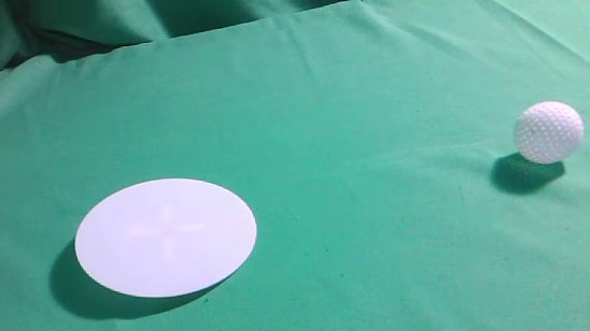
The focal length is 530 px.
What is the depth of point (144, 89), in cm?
56.0
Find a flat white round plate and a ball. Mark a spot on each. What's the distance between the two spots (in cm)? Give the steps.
Flat white round plate: pixel (166, 238), depth ≈ 34.7 cm
Ball: pixel (548, 131), depth ≈ 33.4 cm
Offset in the image plane ≈ 25.1 cm
Depth offset = 34.7 − 33.4 = 1.3 cm
Distance = √(offset in the image plane² + depth offset²) = √(25.1² + 1.3²) = 25.1 cm
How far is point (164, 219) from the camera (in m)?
0.360
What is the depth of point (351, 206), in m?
0.355
